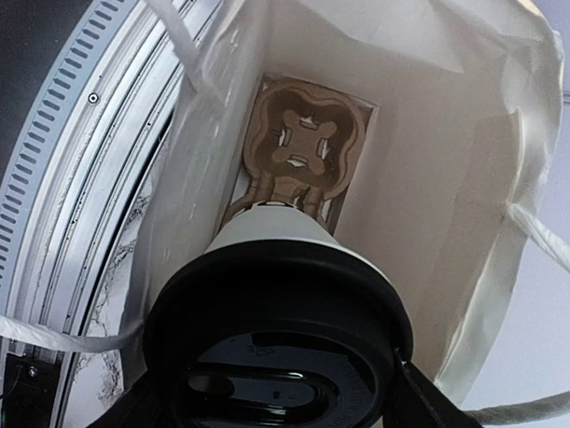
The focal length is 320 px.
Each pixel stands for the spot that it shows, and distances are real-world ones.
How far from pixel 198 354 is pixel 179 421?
0.059ft

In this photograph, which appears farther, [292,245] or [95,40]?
[95,40]

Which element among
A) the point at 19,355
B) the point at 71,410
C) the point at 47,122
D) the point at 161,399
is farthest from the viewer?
the point at 71,410

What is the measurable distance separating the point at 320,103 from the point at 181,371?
0.977ft

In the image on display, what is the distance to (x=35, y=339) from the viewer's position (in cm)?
26.6

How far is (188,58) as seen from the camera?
27.9 cm

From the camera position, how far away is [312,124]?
0.327 m

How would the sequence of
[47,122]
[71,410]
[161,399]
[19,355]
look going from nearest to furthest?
[161,399] < [47,122] < [19,355] < [71,410]

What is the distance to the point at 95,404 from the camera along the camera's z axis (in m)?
0.316

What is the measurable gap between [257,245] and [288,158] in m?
0.256

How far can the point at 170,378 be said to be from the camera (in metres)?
0.074

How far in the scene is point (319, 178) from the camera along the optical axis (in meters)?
0.332

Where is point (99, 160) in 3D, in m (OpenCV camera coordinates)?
(-0.174, -0.050, 0.265)

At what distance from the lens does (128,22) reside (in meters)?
0.240

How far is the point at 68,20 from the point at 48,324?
311 mm

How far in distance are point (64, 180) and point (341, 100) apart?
0.286 m

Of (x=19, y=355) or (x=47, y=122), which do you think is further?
(x=19, y=355)

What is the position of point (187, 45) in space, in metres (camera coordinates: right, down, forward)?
(-0.094, -0.164, 0.273)

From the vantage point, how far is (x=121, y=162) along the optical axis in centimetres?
27.5

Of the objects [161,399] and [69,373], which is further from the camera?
[69,373]

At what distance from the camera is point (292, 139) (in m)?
0.328

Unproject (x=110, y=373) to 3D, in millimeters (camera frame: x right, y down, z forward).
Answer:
(-210, 194, 317)

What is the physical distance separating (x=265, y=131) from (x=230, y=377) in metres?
0.279
